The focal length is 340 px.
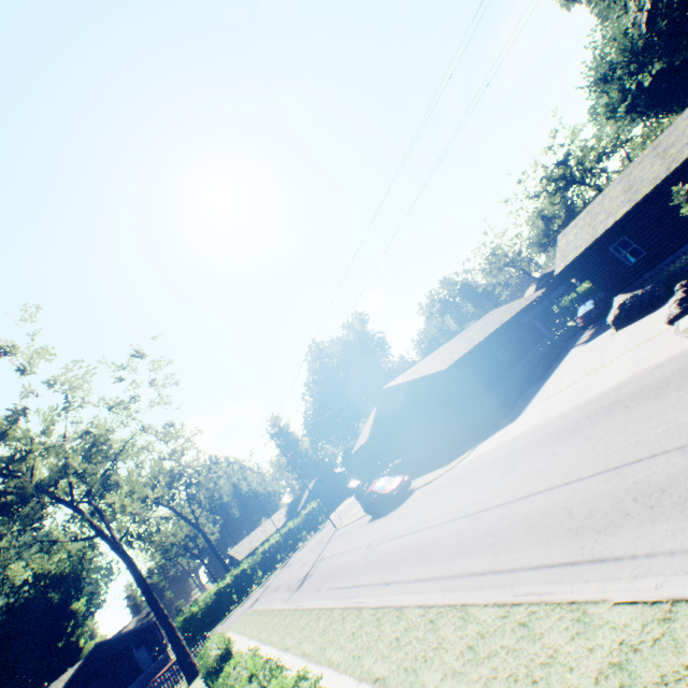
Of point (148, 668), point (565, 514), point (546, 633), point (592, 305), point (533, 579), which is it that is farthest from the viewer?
point (148, 668)

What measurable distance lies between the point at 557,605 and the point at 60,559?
83097mm

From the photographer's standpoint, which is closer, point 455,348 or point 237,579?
point 455,348

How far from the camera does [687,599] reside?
397 centimetres

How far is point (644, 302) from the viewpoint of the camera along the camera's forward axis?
17.1 m

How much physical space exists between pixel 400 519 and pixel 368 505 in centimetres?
686

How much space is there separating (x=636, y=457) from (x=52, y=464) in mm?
29764

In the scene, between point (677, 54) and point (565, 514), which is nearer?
point (565, 514)

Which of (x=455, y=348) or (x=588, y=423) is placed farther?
(x=455, y=348)

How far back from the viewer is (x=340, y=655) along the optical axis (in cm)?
919

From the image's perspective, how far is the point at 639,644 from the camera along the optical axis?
393 centimetres

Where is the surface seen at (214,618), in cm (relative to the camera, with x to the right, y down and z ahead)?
(-1405, 2979, 3731)

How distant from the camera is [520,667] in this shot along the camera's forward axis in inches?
189

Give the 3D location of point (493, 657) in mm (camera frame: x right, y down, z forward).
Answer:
(2314, 4836, 5309)

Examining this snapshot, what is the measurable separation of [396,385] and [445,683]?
2214cm

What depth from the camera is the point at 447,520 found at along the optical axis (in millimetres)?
12398

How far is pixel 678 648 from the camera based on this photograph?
3607mm

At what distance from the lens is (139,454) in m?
23.0

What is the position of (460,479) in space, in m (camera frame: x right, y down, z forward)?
(5.35, 6.23, 15.77)

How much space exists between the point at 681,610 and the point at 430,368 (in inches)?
888

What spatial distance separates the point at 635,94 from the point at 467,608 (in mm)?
47508

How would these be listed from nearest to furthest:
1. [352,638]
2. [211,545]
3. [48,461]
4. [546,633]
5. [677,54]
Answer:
[546,633] → [352,638] → [48,461] → [677,54] → [211,545]

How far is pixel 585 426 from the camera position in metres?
10.6
